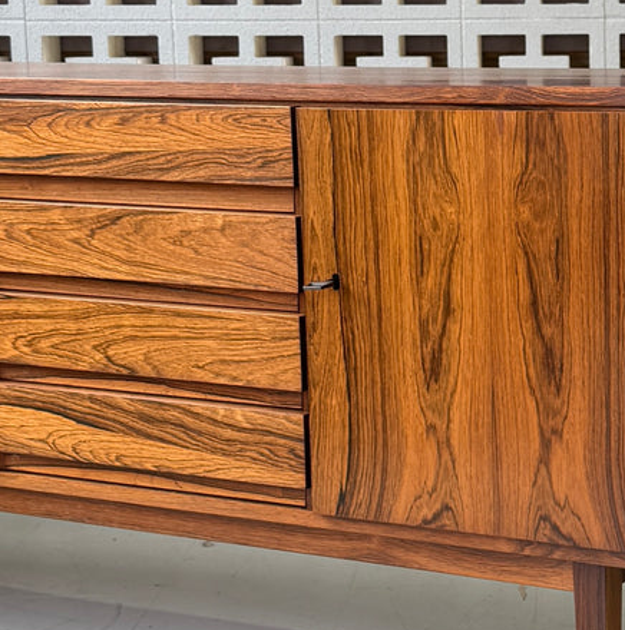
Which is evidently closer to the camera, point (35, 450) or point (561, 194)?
point (561, 194)

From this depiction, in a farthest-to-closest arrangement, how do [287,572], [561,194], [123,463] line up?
[287,572]
[123,463]
[561,194]

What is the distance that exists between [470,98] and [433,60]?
192 centimetres

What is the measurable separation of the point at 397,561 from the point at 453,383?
10.2 inches

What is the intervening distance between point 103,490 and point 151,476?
0.08 metres

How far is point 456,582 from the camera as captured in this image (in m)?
2.99

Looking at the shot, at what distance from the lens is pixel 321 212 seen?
6.74ft

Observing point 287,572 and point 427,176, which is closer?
point 427,176

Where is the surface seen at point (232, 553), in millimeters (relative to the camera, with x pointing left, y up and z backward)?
(153, -457, -3201)

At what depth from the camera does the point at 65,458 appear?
229 centimetres

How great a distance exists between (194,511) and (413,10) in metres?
1.83

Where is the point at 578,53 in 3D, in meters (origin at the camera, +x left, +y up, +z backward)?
(-0.61, 0.60, -3.84)

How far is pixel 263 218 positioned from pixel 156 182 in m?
0.16

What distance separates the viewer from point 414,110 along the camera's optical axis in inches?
77.7

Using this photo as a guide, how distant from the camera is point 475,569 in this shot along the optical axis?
2.06 m

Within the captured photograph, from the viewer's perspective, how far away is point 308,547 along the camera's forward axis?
7.11ft

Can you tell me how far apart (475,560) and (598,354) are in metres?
0.32

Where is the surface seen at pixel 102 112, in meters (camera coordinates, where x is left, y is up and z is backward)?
(0.27, 0.26, -2.17)

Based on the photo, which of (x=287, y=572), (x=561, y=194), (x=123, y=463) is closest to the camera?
(x=561, y=194)

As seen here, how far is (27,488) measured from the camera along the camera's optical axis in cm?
234

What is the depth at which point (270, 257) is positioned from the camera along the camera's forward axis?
2.10m

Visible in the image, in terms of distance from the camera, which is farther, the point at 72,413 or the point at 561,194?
the point at 72,413

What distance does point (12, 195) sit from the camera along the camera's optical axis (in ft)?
7.45
